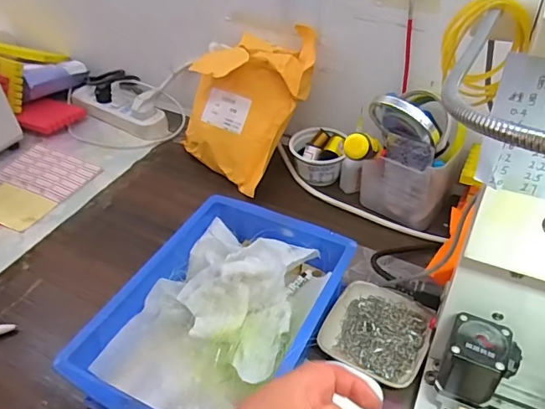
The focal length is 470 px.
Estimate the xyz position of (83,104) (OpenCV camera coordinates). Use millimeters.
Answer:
(-329, -174, 832)

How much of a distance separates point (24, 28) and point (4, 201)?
45.6 cm

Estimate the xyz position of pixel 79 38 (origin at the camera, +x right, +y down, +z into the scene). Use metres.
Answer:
(-0.346, -0.298, 0.857)

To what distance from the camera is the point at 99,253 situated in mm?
602

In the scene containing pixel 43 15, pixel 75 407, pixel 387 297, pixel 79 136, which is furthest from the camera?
pixel 43 15

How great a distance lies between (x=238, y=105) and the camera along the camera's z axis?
2.121 ft

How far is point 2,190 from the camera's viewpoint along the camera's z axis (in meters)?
0.68

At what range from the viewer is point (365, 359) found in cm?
44.0

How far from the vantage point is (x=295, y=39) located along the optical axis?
2.075 ft

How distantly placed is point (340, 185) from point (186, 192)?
0.724ft

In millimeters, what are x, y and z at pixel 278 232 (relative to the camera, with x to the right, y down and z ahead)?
(7, 31, 512)

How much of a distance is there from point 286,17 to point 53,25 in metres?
0.57

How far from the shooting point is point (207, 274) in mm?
477

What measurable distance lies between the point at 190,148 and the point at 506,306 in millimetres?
491

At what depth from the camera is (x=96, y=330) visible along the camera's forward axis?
0.41m

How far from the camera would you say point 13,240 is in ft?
2.01

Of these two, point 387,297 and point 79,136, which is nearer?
point 387,297

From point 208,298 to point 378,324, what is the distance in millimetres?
171

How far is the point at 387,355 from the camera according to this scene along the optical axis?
1.442 feet

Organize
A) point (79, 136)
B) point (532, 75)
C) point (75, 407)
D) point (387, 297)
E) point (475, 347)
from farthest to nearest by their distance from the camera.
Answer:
1. point (79, 136)
2. point (387, 297)
3. point (75, 407)
4. point (475, 347)
5. point (532, 75)

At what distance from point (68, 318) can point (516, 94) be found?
19.43 inches

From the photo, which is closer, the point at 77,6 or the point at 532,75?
the point at 532,75

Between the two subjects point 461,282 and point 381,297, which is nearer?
point 461,282
